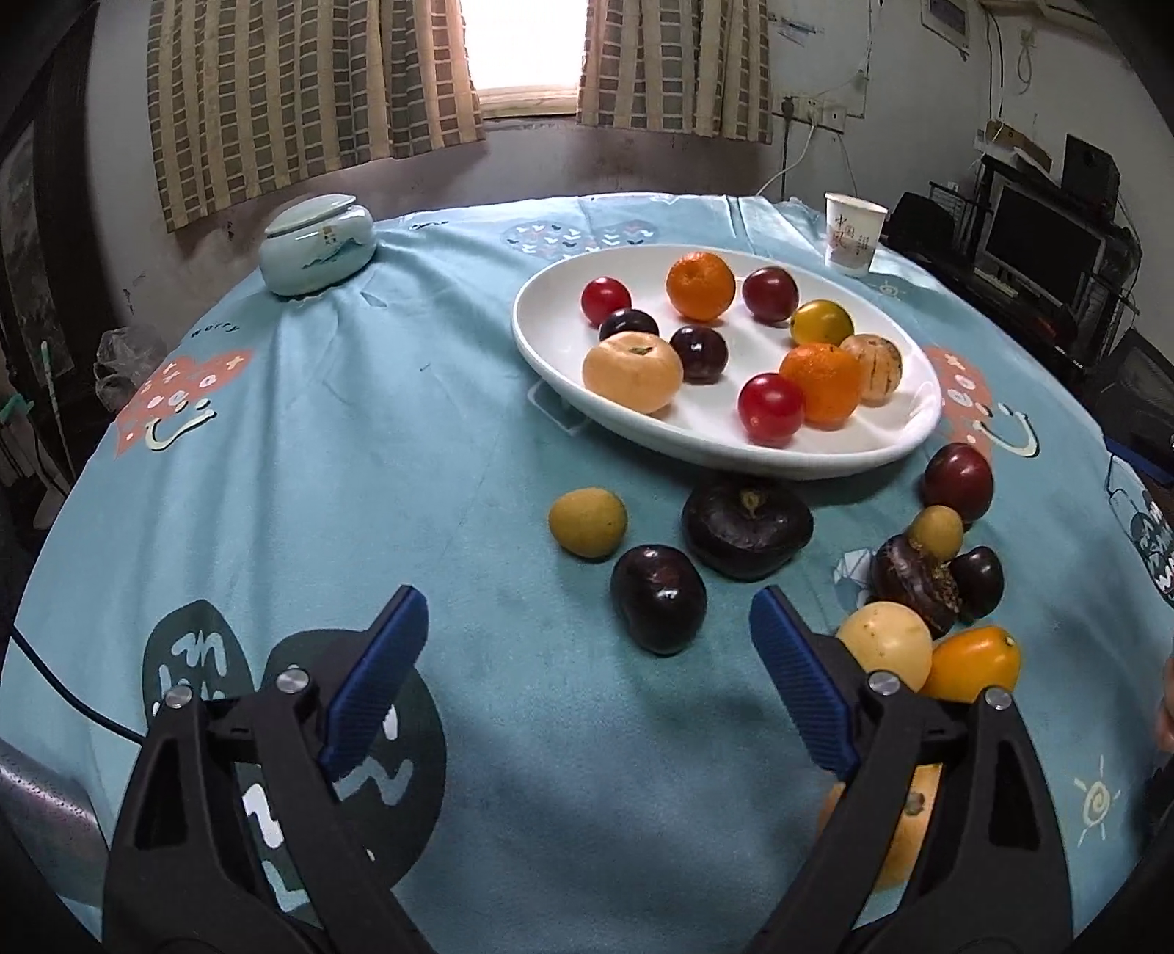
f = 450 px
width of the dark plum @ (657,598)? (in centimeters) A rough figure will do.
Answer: About 3 centimeters
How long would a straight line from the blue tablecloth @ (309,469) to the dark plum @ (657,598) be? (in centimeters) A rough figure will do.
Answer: About 18 centimeters
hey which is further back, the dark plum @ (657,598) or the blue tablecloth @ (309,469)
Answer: The blue tablecloth
